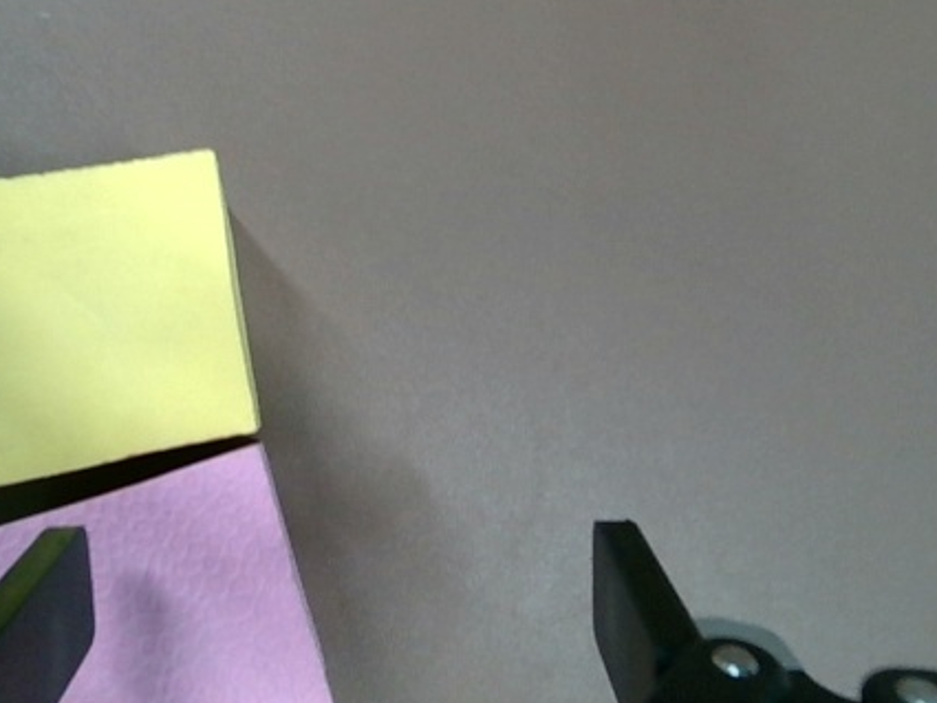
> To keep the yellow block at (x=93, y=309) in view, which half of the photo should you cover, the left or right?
right
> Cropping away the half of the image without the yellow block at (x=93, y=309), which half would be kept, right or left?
left
